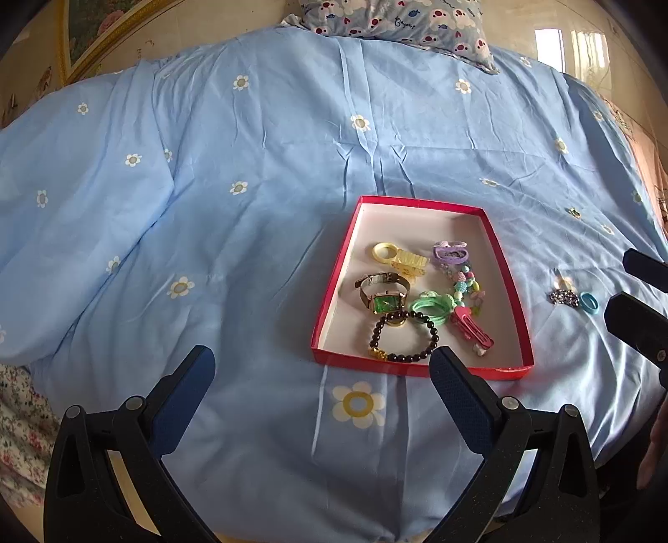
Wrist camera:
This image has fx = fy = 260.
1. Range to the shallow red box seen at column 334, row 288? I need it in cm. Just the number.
28.1
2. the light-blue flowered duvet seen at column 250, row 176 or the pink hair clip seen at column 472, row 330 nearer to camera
pink hair clip
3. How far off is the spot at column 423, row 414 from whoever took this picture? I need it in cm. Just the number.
18.0
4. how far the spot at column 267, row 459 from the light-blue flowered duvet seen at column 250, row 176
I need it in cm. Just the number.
59.0
